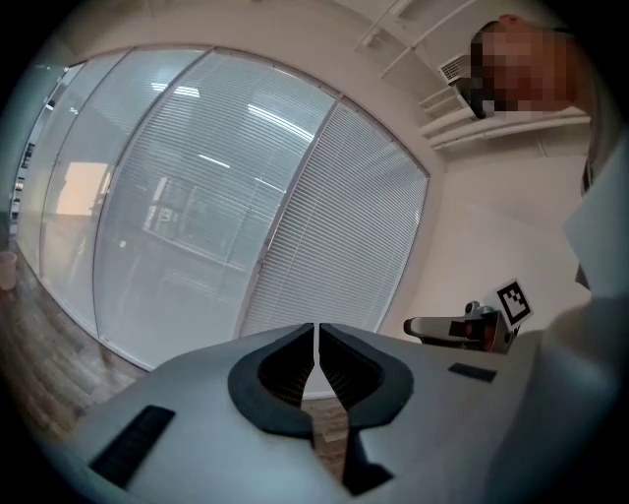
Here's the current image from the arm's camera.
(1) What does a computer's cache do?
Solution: It keeps frequently used data close at hand so it can be reached faster.
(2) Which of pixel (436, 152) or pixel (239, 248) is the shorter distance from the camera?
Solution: pixel (239, 248)
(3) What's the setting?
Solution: It's an indoor, office-like room with white walls and glass panels.
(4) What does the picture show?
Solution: A fisheye view past a gripper's black jaws shows a glass wall with blinds, a person with a blurred face at upper right, and a black-and-white square marker.
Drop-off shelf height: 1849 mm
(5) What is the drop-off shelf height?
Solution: The drop-off shelf height is 1849 mm.
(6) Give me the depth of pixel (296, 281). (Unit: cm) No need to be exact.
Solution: 87cm
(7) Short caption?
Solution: Gripper facing an office's glass wall
